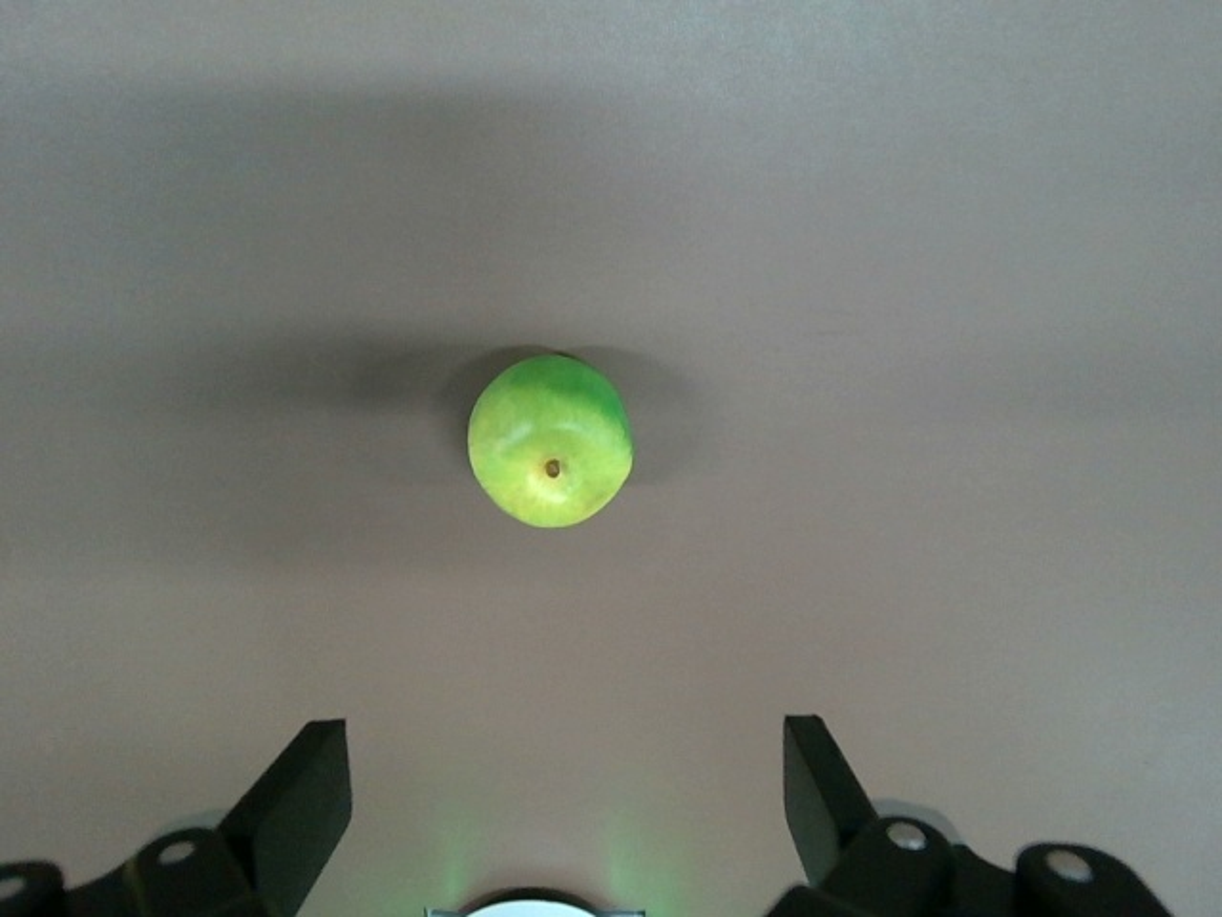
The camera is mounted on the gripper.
The apple sits 33.6 cm from the camera.
The real width of the apple is roughly 7.9 cm.
